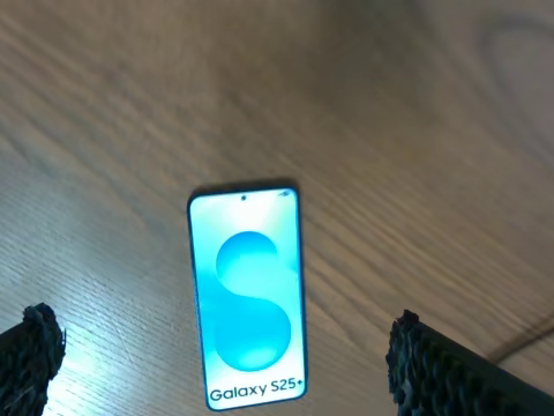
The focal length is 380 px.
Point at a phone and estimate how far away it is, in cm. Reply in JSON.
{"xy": [242, 214], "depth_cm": 24.9}
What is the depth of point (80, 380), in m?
0.26
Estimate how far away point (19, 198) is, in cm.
23.5
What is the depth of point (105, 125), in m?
0.24
